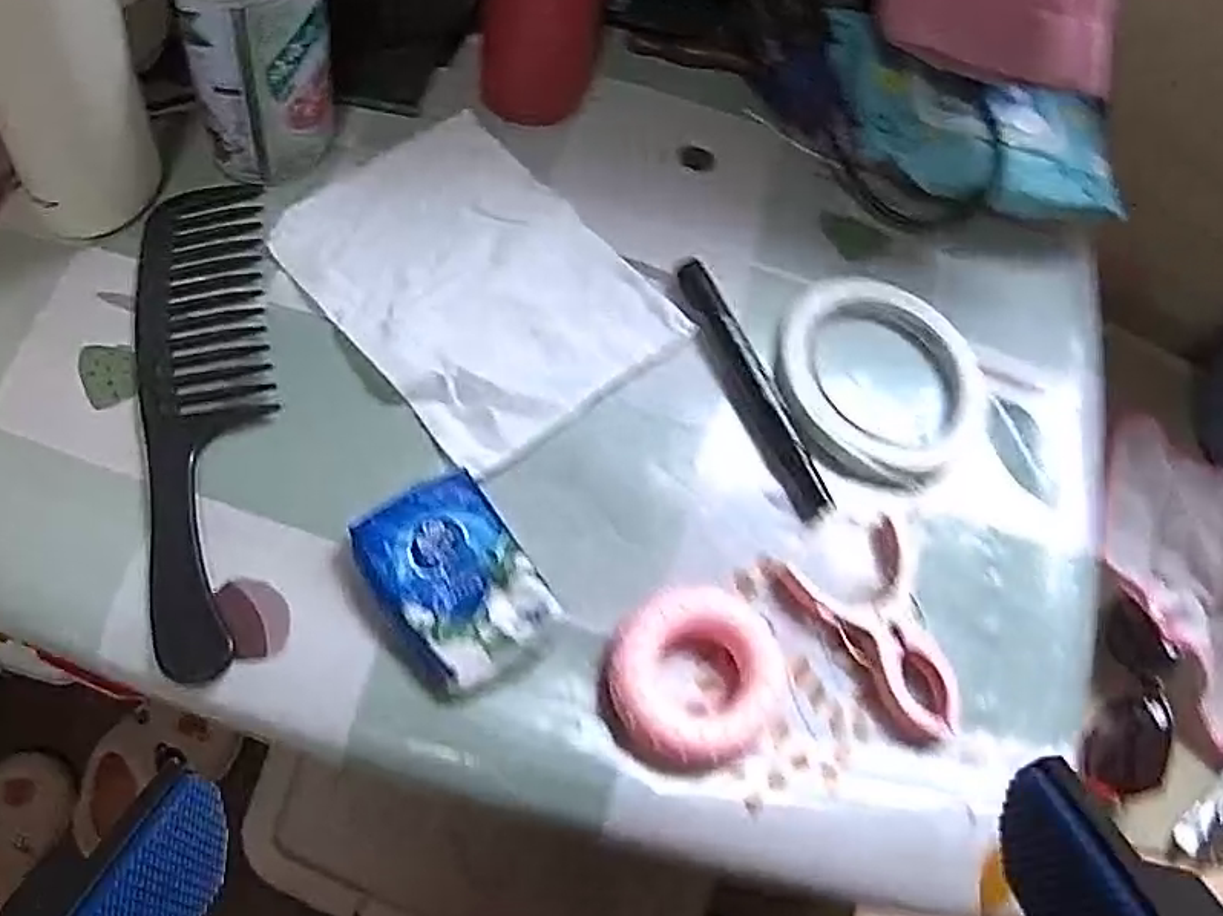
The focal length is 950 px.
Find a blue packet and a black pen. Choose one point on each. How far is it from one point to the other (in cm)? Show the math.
Blue packet: pixel (449, 601), depth: about 34.2 cm
Black pen: pixel (745, 386), depth: about 40.5 cm
Gap in the image plane: about 14.6 cm
Depth gap = 40.5 - 34.2 = 6.3 cm
Straight-line distance = sqrt(gap in the image plane^2 + depth gap^2) = sqrt(14.6^2 + 6.3^2) = 15.9 cm
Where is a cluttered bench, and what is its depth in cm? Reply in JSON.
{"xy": [2, 438], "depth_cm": 34.7}
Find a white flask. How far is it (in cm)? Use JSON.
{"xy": [40, 32], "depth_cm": 27.8}
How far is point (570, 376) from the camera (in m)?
0.400
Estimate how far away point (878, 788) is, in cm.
35.3
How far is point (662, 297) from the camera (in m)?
0.423
